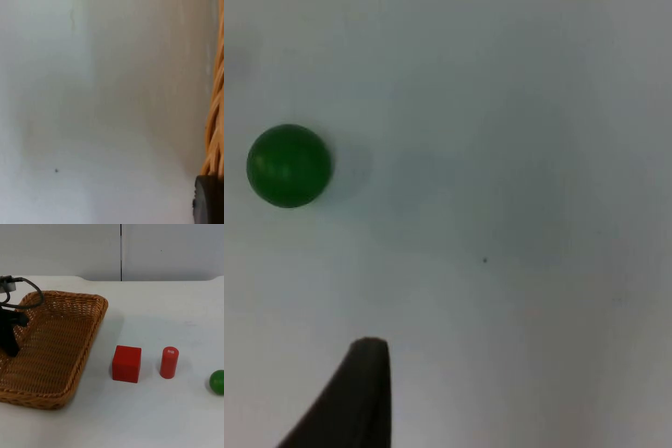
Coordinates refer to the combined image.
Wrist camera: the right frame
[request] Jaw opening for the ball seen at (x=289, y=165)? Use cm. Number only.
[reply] 4.3
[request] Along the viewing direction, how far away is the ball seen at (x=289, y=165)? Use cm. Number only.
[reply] 33.9
